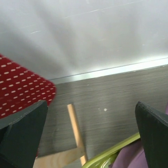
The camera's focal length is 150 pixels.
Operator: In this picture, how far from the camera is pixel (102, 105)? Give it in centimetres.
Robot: It's about 45.2 cm away.
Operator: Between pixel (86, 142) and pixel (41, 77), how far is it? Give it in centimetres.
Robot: Just about 22.7 cm.
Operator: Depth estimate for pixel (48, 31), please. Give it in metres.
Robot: I'd say 0.316 m.
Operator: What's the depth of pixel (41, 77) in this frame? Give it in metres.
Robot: Around 0.322 m.
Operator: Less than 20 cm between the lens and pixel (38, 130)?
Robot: Yes
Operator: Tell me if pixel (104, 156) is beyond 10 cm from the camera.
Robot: Yes
